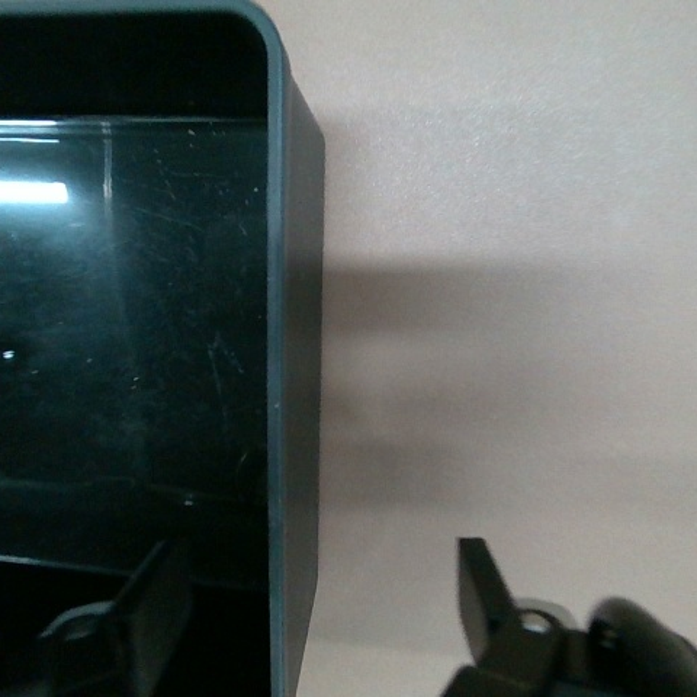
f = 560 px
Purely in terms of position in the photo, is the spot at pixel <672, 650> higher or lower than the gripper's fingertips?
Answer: Lower
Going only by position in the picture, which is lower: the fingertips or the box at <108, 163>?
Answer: The fingertips
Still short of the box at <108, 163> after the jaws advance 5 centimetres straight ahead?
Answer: Yes
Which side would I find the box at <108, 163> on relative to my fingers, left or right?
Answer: Left
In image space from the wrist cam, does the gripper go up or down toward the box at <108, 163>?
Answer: Up
